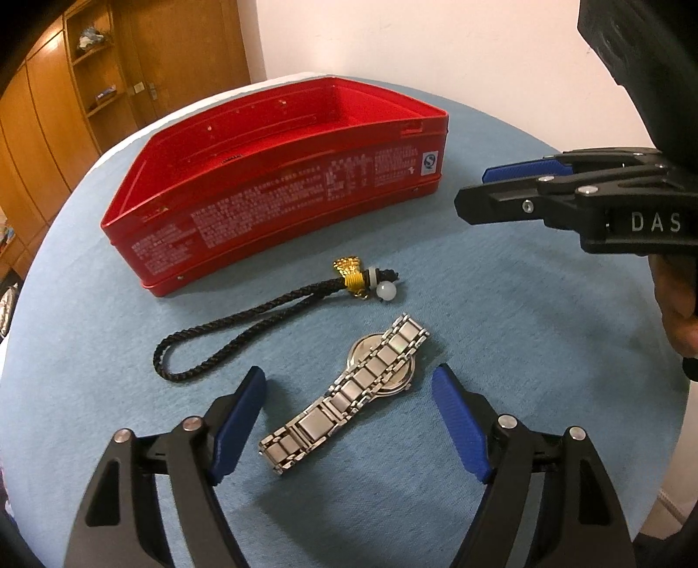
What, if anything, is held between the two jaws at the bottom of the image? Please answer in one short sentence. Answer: The jaws are open and are not holding anything.
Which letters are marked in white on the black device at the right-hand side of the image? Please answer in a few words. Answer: The letters "DAS"
How far is the silver watch at (x=349, y=398) from where the picture was taken? Answer: 4.0 inches
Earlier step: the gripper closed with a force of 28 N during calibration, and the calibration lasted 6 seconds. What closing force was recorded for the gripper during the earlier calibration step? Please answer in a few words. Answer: 28 N
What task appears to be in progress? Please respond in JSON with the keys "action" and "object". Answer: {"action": "pick up", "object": "silver watch"}
What distance separates the blue cloth at (x=524, y=306) from the camera? Answer: 5.0 inches
